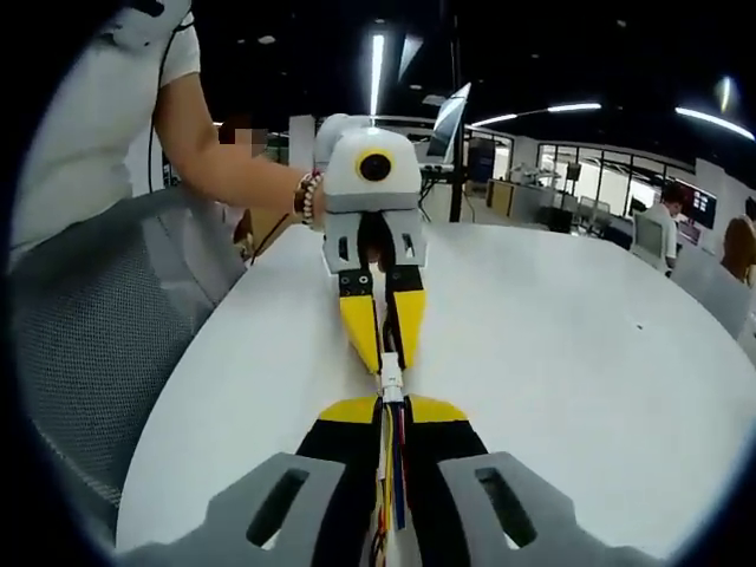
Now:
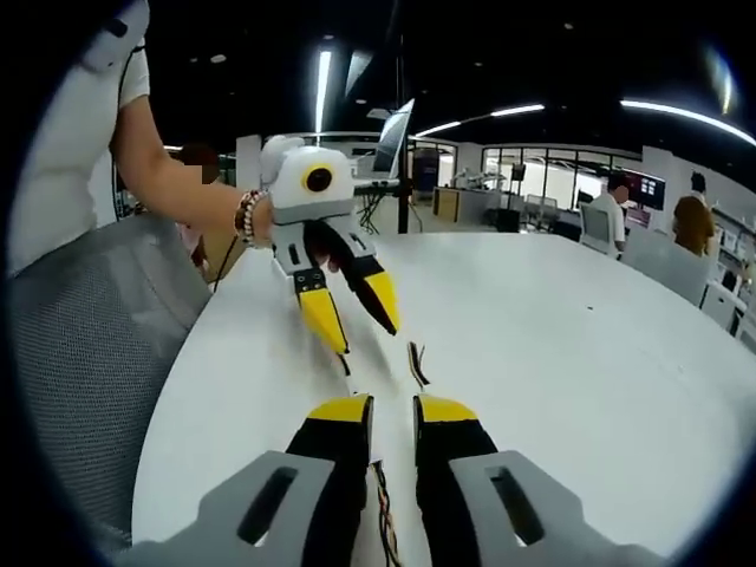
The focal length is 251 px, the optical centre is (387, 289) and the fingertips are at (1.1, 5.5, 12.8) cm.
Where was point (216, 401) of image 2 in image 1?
[232, 384]
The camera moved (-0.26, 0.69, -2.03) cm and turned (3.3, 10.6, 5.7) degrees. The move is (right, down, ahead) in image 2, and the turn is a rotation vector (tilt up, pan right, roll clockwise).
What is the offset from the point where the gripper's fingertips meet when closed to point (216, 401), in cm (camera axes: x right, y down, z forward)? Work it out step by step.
Match in image 1: (232, 384)
Lens distortion: too large to triangulate
Estimated depth ~ 16.5 cm
Right of the camera ~ -14.9 cm
Down from the camera ~ 9.7 cm
From the fingertips = (right, down, depth) - fingertips = (-14.9, 9.7, 16.5) - (1.1, 5.5, 12.8) = (-16.0, 4.2, 3.7) cm
Is that point where the fingertips would close? no
